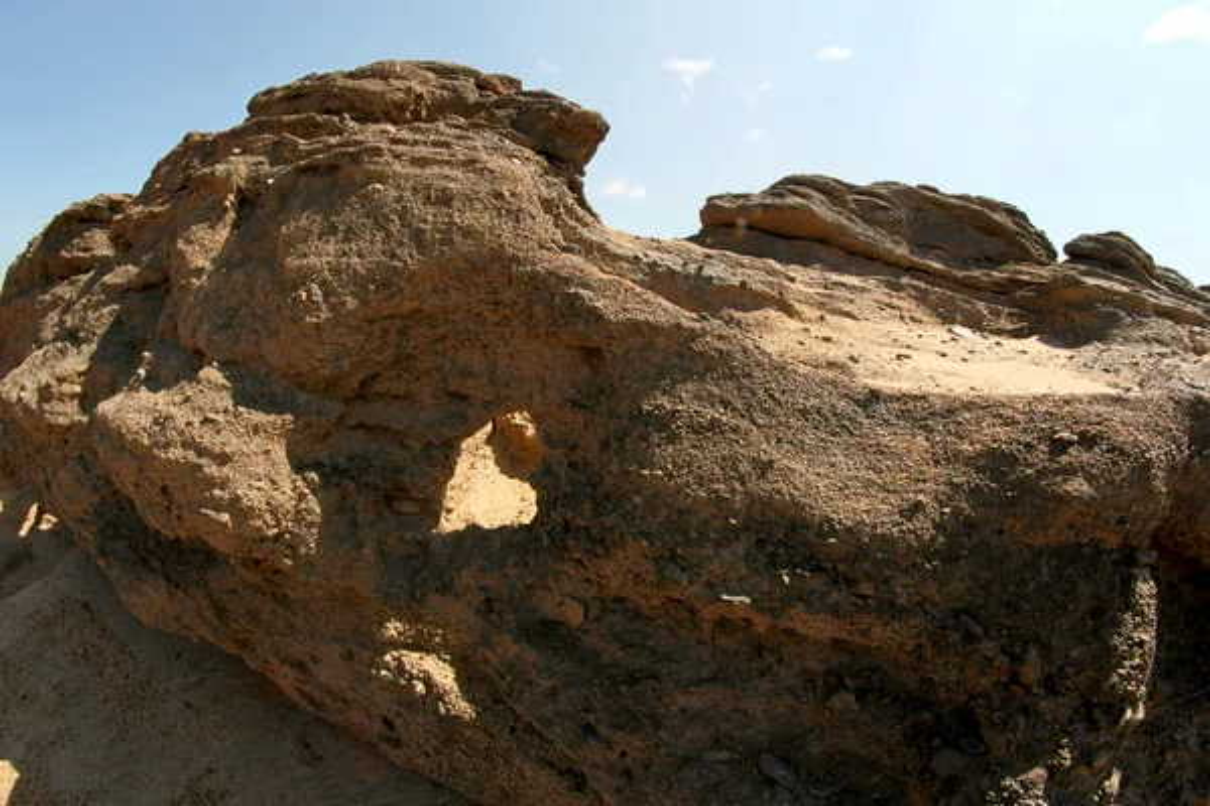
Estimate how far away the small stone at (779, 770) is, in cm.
271.3
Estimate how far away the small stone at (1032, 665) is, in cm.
259.3
